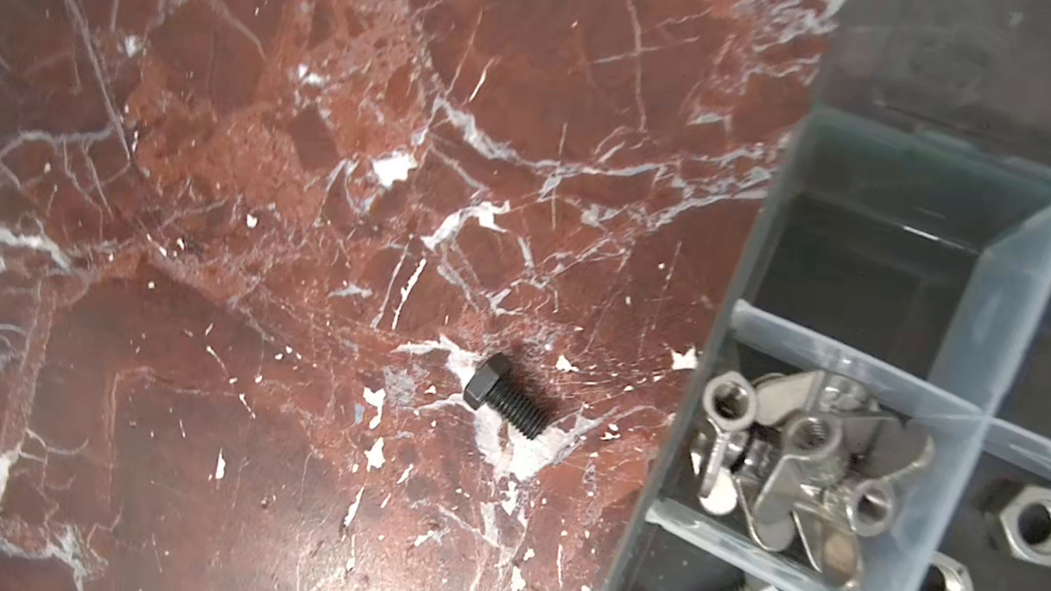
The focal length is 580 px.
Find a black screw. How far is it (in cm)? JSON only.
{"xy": [490, 390], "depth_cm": 23.3}
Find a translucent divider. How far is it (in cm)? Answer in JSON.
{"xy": [1019, 267], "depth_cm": 17.5}
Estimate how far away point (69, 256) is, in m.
0.312
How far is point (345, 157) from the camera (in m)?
0.278
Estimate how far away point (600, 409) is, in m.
0.242
